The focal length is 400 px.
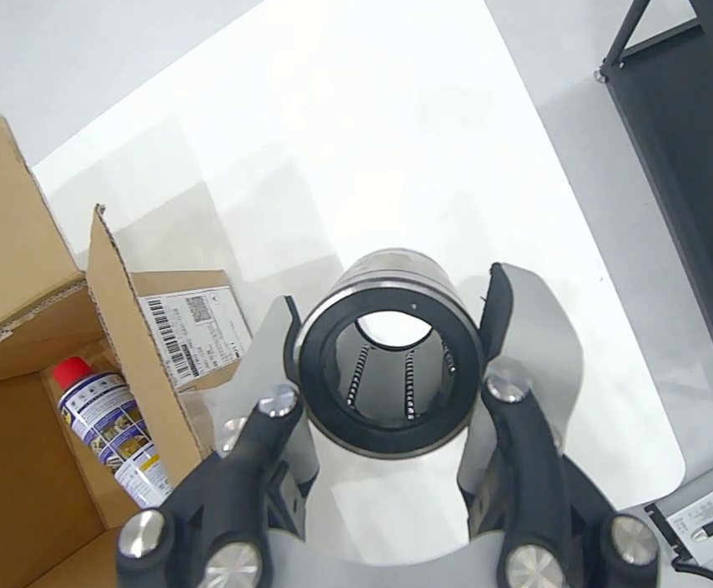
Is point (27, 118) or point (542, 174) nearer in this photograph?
point (542, 174)

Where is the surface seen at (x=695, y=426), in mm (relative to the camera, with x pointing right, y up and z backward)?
(785, -309, -808)

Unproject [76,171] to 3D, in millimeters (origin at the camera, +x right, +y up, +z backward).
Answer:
(-328, 144, -492)

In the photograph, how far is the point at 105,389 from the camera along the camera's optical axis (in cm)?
43.6

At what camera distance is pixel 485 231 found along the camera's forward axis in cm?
35.8

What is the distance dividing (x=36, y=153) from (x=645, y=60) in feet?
5.98

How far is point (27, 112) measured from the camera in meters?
1.40

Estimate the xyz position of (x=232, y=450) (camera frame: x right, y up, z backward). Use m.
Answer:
(-0.025, -0.032, -0.083)

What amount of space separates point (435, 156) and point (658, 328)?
2.681 ft

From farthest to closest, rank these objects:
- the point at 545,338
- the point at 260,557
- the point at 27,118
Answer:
the point at 27,118, the point at 545,338, the point at 260,557

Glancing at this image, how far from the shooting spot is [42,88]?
1377 millimetres

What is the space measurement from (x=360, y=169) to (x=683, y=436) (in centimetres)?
98.1

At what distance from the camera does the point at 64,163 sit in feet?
1.63

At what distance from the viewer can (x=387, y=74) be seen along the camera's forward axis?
37.7 cm

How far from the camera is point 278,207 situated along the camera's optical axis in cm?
42.1

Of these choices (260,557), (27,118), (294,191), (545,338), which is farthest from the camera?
(27,118)

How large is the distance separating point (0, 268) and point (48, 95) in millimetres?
1465

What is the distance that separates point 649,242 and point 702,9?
1.728 ft

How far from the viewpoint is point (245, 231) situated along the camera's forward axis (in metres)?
0.43

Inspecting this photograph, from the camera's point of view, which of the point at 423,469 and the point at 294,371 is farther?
the point at 423,469

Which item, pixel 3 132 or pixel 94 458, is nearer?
pixel 3 132

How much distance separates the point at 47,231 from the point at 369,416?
0.925 feet

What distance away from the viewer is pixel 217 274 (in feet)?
1.39
